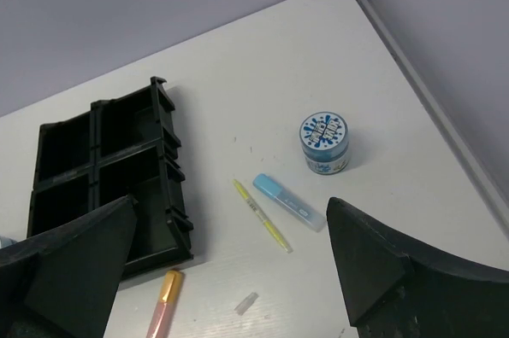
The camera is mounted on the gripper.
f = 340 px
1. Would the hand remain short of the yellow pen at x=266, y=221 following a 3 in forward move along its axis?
Yep
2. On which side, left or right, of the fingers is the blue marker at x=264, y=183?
Hmm, right.
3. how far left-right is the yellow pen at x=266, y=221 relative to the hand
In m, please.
0.039 m to the right, more or less.
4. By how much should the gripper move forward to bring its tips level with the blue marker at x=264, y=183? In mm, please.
Around 216 mm forward.
